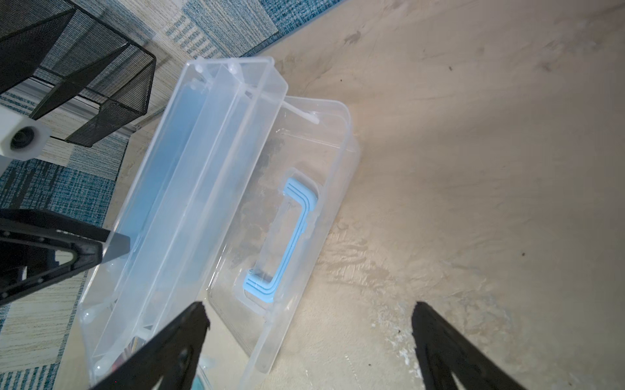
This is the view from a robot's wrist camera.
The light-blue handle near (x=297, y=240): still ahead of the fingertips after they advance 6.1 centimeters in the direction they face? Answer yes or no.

yes

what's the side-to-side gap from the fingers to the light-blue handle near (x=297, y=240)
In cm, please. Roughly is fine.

left 1

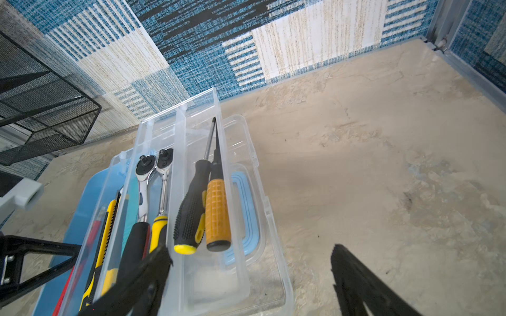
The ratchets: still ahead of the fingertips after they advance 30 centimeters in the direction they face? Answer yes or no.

no

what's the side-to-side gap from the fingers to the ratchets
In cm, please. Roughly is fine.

left 12

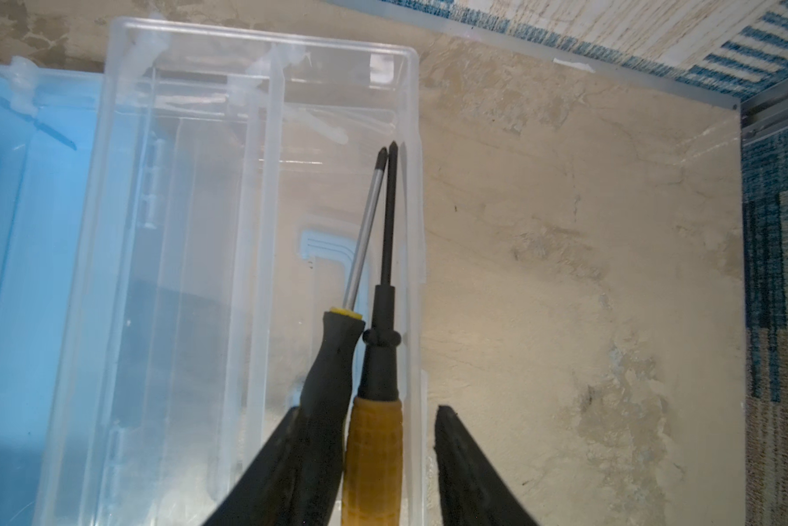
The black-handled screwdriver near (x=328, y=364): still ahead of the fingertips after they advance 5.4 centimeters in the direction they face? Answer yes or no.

no

